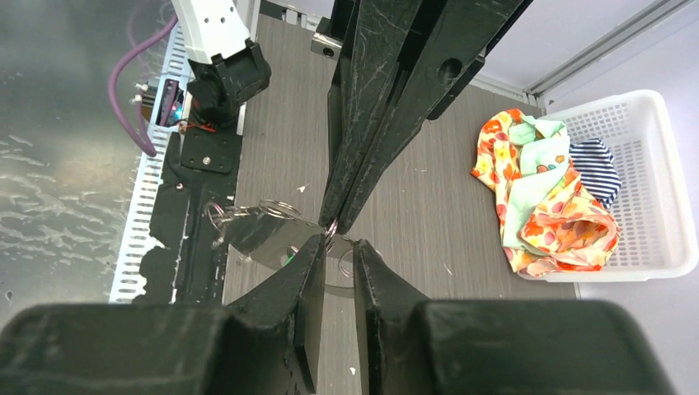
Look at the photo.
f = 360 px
Operator: What is the distance between the camera and the white basket at x=651, y=206? (in centimeters) Round it. Answer in a sentence.
Robot: The depth of the white basket at x=651, y=206 is 63 centimetres.
Operator: What is the distance between the camera and the spot at pixel x=690, y=123? (in centimeters) Round it. Answer in a sentence.
Robot: The depth of the spot at pixel x=690, y=123 is 63 centimetres.
Operator: What is the distance between the camera and the spot at pixel x=456, y=118? (in centimeters) Round it. Answer in a sentence.
Robot: The depth of the spot at pixel x=456, y=118 is 75 centimetres.
Operator: What is the distance between the camera and the spot at pixel x=472, y=149? (in centimeters) Round it. Answer in a sentence.
Robot: The depth of the spot at pixel x=472, y=149 is 75 centimetres.
Operator: What is the distance between the camera and the spot at pixel x=537, y=90? (in centimeters) Round it. Answer in a sentence.
Robot: The depth of the spot at pixel x=537, y=90 is 92 centimetres.
Operator: What is the distance between the camera and the spot at pixel x=294, y=72? (in centimeters) Round it. Answer in a sentence.
Robot: The depth of the spot at pixel x=294, y=72 is 63 centimetres.
Operator: From where this photo was taken, how far away is the spot at pixel x=77, y=28? (in centimeters) Round it. Answer in a sentence.
Robot: The distance between the lens and the spot at pixel x=77, y=28 is 50 centimetres.
Operator: What's the camera depth reading for the spot at pixel x=124, y=271? (in centimeters) Round it. Answer in a sentence.
Robot: Seen from the camera, the spot at pixel x=124, y=271 lies at a depth of 43 centimetres.
